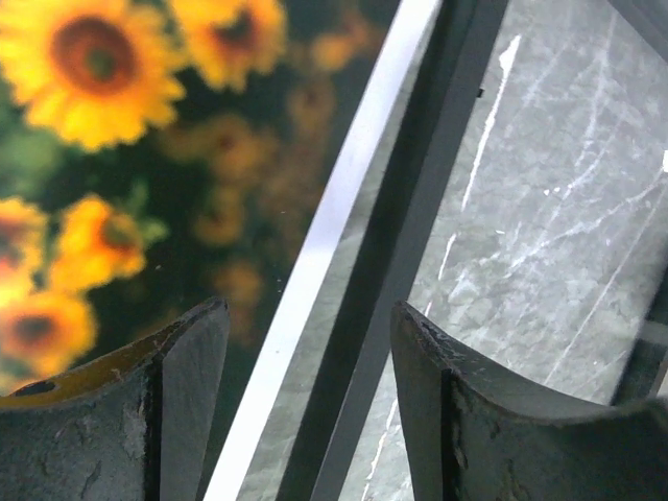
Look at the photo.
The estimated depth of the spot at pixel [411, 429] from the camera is 11 cm.
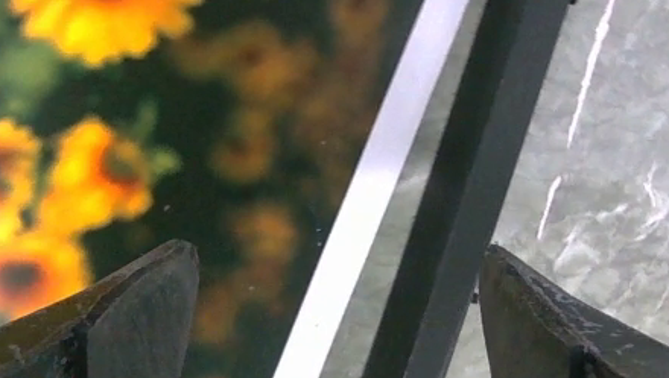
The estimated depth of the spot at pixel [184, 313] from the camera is 14 cm.
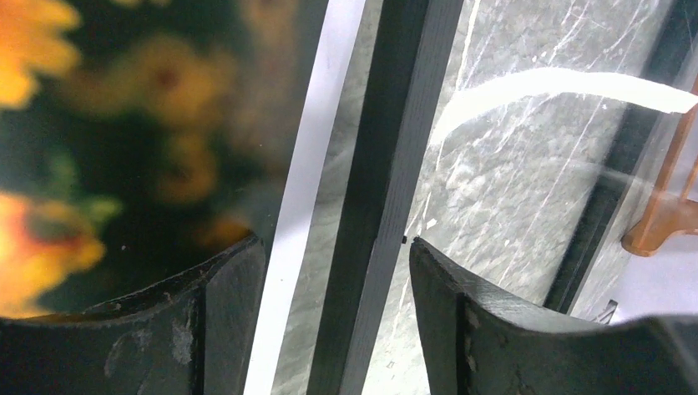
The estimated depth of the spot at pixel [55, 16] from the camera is 9 cm.
